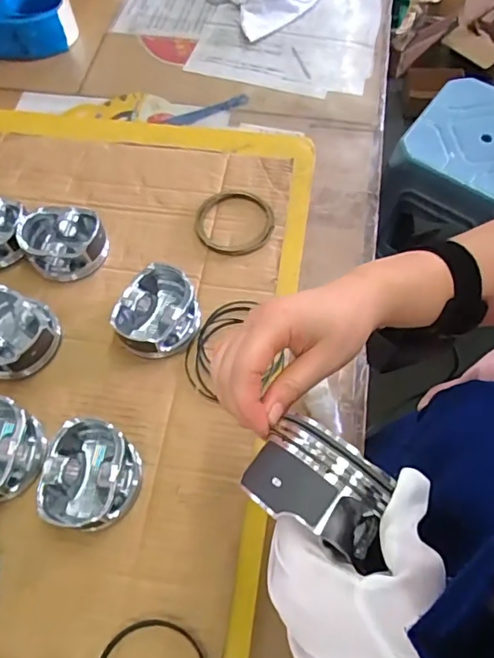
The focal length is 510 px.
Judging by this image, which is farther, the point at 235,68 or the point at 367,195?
the point at 235,68

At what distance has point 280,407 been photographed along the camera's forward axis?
0.290 meters

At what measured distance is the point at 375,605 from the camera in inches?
9.00

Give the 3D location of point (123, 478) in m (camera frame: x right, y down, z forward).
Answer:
(-0.108, 0.130, 0.448)

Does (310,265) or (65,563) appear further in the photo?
(310,265)

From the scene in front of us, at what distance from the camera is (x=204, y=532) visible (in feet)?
1.452

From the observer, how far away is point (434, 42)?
1.807 m

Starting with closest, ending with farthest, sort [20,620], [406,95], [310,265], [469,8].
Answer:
[20,620] < [310,265] < [406,95] < [469,8]

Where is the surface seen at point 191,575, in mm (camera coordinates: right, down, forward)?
(-46, 203, 428)

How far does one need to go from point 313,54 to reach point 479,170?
1.454ft

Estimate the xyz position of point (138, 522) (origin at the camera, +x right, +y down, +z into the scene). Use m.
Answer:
(-0.095, 0.168, 0.449)

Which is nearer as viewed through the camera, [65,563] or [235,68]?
[65,563]

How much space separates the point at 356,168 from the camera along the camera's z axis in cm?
62.4

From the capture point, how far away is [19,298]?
50.7 cm

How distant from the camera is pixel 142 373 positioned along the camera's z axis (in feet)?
1.665

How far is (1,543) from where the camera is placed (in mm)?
447

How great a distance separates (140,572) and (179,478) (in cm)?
8.0

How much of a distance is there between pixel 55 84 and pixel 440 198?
2.332 ft

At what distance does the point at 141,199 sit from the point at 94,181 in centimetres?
6.3

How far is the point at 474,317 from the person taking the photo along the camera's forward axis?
35.0 centimetres

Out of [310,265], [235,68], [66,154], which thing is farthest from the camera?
[235,68]

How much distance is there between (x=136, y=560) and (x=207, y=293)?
265 mm

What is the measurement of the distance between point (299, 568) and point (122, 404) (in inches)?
11.53
